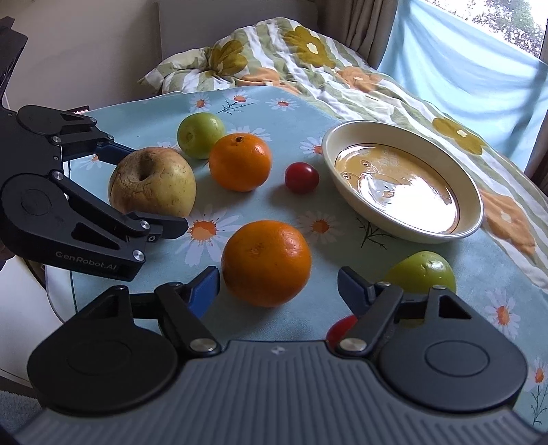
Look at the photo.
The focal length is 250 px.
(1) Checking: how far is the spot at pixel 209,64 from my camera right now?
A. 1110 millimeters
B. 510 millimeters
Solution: A
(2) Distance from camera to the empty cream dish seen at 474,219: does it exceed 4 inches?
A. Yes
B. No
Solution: A
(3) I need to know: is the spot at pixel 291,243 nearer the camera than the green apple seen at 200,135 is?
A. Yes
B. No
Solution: A
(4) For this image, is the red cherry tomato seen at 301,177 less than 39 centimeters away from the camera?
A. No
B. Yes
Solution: B
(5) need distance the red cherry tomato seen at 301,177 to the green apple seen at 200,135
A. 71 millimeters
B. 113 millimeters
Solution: B
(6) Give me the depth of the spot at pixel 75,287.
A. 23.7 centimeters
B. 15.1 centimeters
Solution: B
